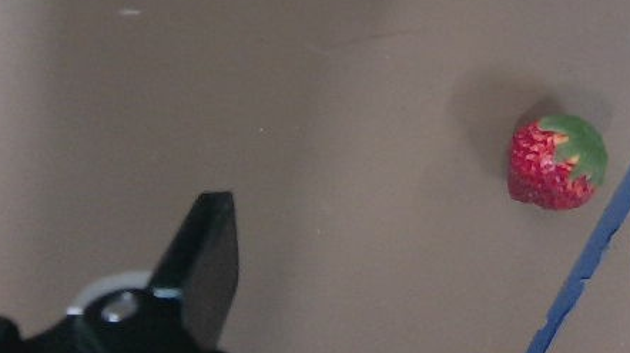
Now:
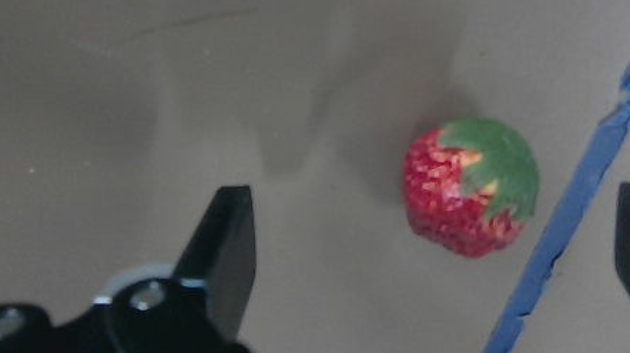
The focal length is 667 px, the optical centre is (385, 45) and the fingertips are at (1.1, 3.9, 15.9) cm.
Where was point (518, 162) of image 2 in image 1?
[593, 145]
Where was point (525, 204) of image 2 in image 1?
[597, 174]
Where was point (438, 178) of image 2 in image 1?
[537, 152]
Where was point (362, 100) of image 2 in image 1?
[484, 97]
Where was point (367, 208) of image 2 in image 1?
[477, 178]
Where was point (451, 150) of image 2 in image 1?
[547, 133]
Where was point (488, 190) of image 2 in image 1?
[572, 160]
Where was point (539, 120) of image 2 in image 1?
[607, 122]
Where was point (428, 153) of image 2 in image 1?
[530, 134]
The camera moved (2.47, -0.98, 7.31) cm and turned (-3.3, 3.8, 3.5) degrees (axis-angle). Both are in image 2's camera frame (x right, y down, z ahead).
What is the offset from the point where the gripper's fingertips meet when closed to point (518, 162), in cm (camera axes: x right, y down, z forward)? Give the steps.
Same point in image 1: (593, 145)
Lens distortion: small
Corrected for the turn = (593, 145) rotated by (3.3, -3.8, -3.5) degrees = (549, 93)
Parallax in y = 93 - 162 = -69 px
Pixels from centre = 93 - 45 = 48 px
Depth = (focal length × move down - pixels from centre × move ahead) / parallax = (667 × (-0.98) - 48 × 7.31) / (-69) = (-653.66 - 350.88) / (-69) = -1004.54 / (-69) = 14.6 cm
Right of the camera = (x - centre x) × depth / focal length = (518 - 385) × 14.6 / 667 = 2.9 cm
Down from the camera = (y - centre y) × depth / focal length = (162 - 45) × 14.6 / 667 = 2.6 cm
From the fingertips = (right, down, depth) - fingertips = (2.9, 2.6, 14.6) - (1.1, 3.9, 15.9) = (1.8, -1.3, -1.3) cm
Would closing now pinch that exact spot? maybe
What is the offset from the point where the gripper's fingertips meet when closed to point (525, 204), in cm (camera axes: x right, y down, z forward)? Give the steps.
Same point in image 1: (597, 174)
Lens distortion: small
Corrected for the turn = (597, 174) rotated by (3.3, -3.8, -3.5) degrees = (554, 121)
Parallax in y = 121 - 204 = -83 px
Pixels from centre = 121 - 45 = 76 px
Depth = (focal length × move down - pixels from centre × move ahead) / parallax = (667 × (-0.98) - 76 × 7.31) / (-83) = (-653.66 - 555.56) / (-83) = -1209.22 / (-83) = 14.6 cm
Right of the camera = (x - centre x) × depth / focal length = (525 - 385) × 14.6 / 667 = 3.1 cm
Down from the camera = (y - centre y) × depth / focal length = (204 - 45) × 14.6 / 667 = 3.5 cm
From the fingertips = (right, down, depth) - fingertips = (3.1, 3.5, 14.6) - (1.1, 3.9, 15.9) = (2.0, -0.4, -1.3) cm
Would closing now pinch that exact spot? yes
